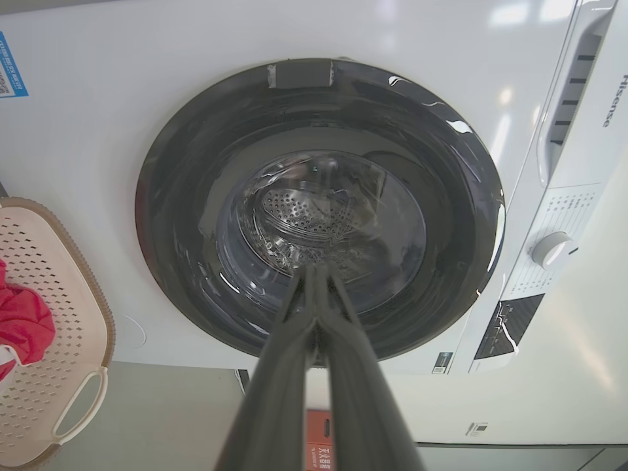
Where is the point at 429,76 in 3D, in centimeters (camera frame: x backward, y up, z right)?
(-33.4, 17.2, 12.5)

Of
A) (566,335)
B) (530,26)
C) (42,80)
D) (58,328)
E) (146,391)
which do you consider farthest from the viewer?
(146,391)

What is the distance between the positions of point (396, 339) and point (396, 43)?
437 millimetres

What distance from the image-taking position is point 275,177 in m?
0.448

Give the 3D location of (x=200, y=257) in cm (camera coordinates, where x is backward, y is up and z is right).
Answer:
(-48.6, -3.3, -17.2)

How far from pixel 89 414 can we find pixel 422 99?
0.601 metres

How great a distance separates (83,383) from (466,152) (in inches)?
24.80

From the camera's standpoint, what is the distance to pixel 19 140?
0.406 m

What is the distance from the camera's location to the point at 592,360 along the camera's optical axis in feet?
2.520

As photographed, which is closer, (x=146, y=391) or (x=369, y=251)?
(x=369, y=251)

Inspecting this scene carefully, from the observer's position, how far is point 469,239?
16.85 inches

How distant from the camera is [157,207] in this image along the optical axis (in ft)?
1.376

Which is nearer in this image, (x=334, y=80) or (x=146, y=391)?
(x=334, y=80)

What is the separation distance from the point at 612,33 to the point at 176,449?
4.503 ft

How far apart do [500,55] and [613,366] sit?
906 mm

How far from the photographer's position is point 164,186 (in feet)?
1.314

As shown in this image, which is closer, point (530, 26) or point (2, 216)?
point (530, 26)

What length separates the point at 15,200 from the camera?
0.358 meters

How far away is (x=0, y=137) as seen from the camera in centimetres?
40.5

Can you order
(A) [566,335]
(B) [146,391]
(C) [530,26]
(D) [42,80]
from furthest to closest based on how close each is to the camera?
(B) [146,391] → (A) [566,335] → (D) [42,80] → (C) [530,26]

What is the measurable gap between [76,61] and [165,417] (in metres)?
0.983

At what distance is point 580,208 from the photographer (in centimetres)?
43.2

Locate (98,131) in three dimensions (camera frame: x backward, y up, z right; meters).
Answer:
(-0.390, 0.130, -0.269)
